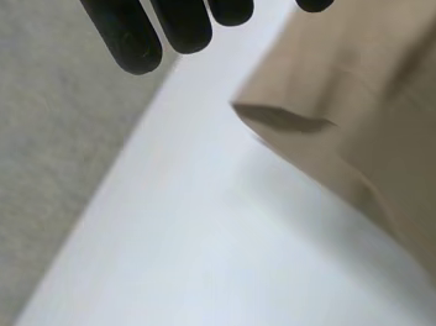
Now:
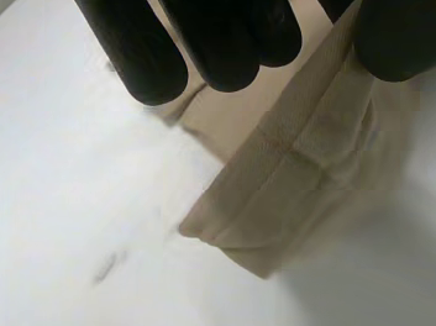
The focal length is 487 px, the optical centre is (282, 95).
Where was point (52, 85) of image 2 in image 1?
[200, 287]
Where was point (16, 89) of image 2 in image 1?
[146, 296]
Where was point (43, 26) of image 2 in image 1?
[160, 188]
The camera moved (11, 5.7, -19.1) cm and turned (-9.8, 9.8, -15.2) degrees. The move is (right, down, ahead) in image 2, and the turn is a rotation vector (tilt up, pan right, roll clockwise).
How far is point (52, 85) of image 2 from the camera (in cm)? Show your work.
Same point in image 1: (200, 287)
Lens distortion: small
With the camera's turn undone = (200, 287) rotated by (9.8, -9.8, 15.2) degrees = (80, 165)
Parallax in y = 165 − 85 = 80 px
Pixels from centre = 165 − 95 = 70 px
Depth = (focal length × move down − pixels from centre × move ahead) ÷ parallax = (487 × 5.7 − 70 × (-19.1)) ÷ 80 = (2775.9 − (-1337)) ÷ 80 = 4112.9 ÷ 80 = 51.4 cm
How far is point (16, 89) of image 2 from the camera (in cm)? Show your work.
Same point in image 1: (146, 296)
Lens distortion: small
With the camera's turn undone = (146, 296) rotated by (9.8, -9.8, 15.2) degrees = (21, 162)
Parallax in y = 162 − 89 = 73 px
Pixels from centre = 162 − 95 = 67 px
Depth = (focal length × move down − pixels from centre × move ahead) ÷ parallax = (487 × 5.7 − 67 × (-19.1)) ÷ 73 = (2775.9 − (-1279.7)) ÷ 73 = 4055.6 ÷ 73 = 55.6 cm
